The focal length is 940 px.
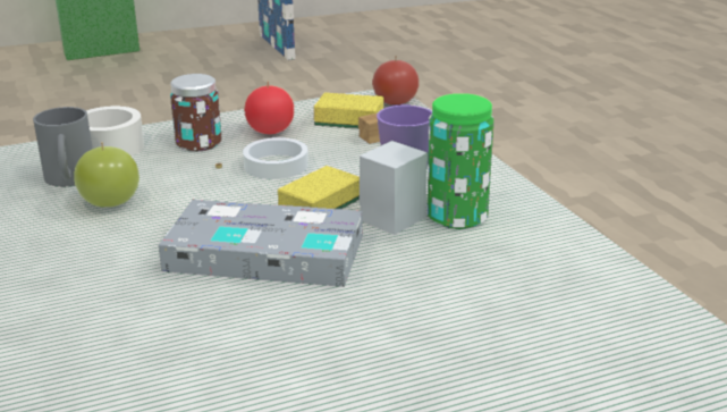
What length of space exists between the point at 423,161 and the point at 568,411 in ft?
1.307

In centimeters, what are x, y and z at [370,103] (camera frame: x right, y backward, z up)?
(1.1, -145.7, 15.8)

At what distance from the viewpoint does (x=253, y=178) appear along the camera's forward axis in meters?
1.294

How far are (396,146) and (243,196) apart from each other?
8.87 inches

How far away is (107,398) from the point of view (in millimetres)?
863

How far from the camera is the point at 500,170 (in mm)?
1310

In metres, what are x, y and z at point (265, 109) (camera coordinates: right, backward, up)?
(-0.145, -1.393, 0.143)

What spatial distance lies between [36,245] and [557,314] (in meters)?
0.619

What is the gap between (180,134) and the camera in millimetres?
1367

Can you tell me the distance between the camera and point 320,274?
1.034 meters

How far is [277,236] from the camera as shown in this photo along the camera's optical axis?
42.05 inches

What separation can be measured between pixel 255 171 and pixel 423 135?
24.8 centimetres

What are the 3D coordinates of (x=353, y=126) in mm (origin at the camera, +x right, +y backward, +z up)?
(-16, -1452, 123)

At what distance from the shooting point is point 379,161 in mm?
1120

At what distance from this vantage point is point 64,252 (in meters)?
1.112

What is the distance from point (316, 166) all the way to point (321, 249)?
1.007 ft

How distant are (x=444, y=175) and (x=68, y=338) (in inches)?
18.40

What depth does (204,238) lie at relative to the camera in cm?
106.5
